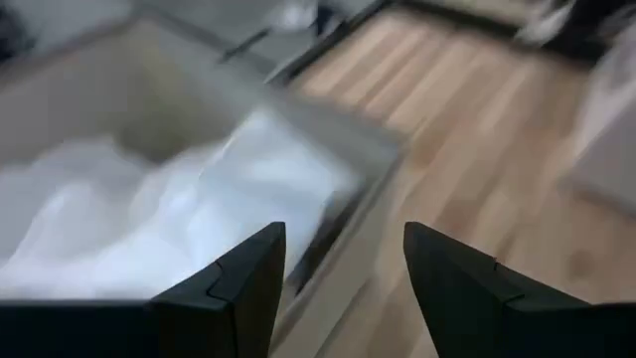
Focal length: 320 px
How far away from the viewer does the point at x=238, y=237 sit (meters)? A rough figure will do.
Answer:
Roughly 0.23m.
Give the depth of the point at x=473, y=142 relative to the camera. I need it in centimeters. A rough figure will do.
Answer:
Looks like 48cm.
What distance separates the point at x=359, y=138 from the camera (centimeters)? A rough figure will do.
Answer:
I'd estimate 21cm.
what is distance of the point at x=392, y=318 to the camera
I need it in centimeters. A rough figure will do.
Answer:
About 33cm.
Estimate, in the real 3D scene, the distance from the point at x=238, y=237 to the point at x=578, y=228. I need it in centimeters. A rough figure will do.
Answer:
Best guess: 41cm.
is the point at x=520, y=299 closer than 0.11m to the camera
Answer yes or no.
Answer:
Yes
